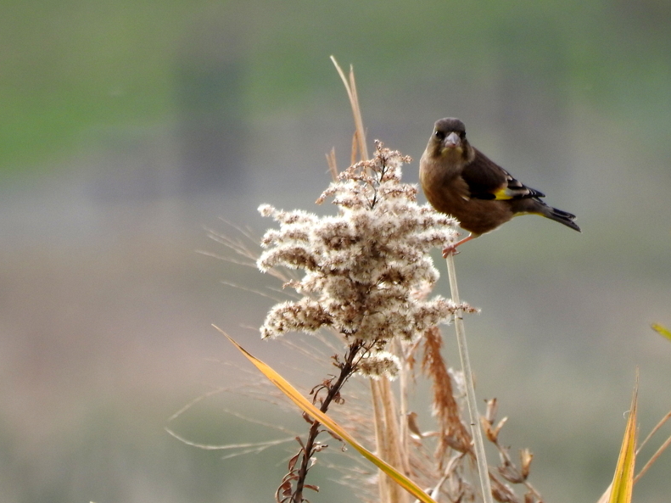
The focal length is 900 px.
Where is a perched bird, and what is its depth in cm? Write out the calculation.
Pixel: (475, 185)
Opposite edges: (424, 153), (578, 228)
Size in the image = √((578 - 424)² + (228 - 153)²) = 171 px
Actual size ≈ 11.7 cm
Depth = focal length · actual size / size in the image = 900 · 11.7 / 171 = 61.6 cm
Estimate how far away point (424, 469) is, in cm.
57.7
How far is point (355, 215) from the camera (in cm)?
37.7
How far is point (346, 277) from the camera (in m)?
0.381
